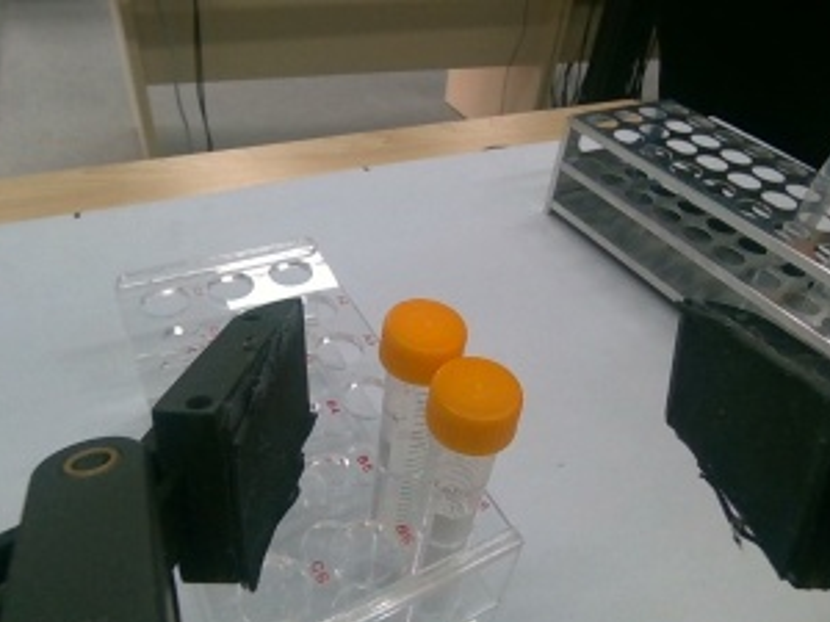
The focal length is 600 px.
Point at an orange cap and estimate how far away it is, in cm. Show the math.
Position in the image: (474, 391)
Endpoints: (474, 357), (474, 454)
Size in the image = 454 - 357 = 97 px
Real size ≈ 2.2 cm
Depth = focal length × real size / size in the image = 600 × 2.2 / 97 = 13.6 cm
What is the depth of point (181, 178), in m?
0.46
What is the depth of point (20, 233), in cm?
35.2
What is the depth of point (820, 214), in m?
0.32
